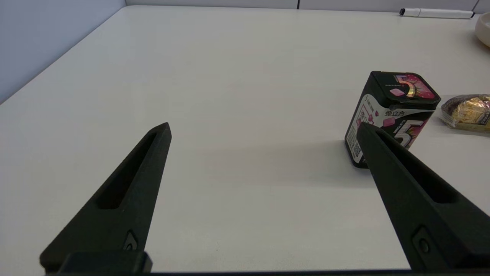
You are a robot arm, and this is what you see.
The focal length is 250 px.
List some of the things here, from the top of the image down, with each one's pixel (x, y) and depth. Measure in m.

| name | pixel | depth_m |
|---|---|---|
| white marker pen | [417, 12] | 0.546 |
| black pink box | [401, 104] | 0.173 |
| gold wrapped snack | [472, 112] | 0.259 |

